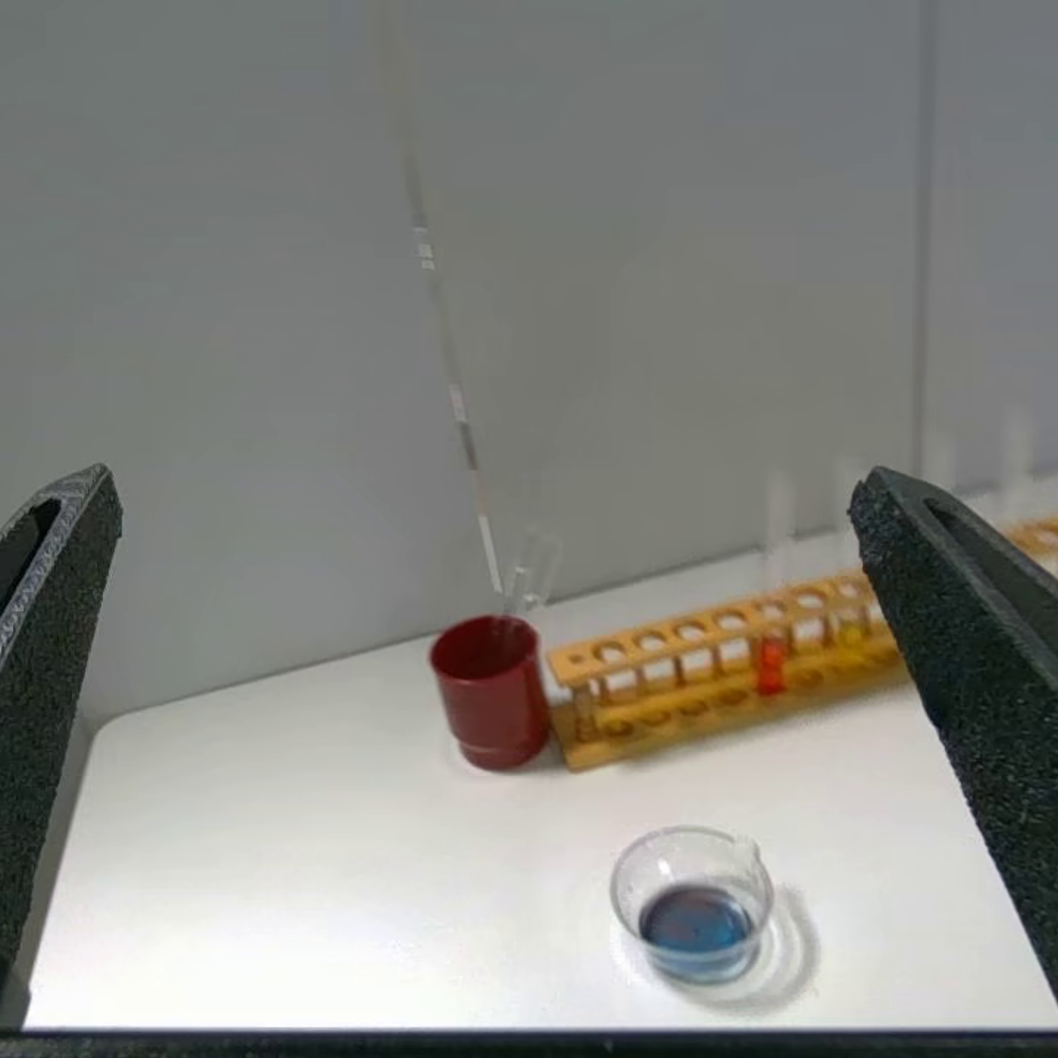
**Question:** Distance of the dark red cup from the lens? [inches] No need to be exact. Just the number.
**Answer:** 26

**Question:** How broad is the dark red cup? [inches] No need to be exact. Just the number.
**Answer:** 3

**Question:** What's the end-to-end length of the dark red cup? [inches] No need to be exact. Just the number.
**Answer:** 4

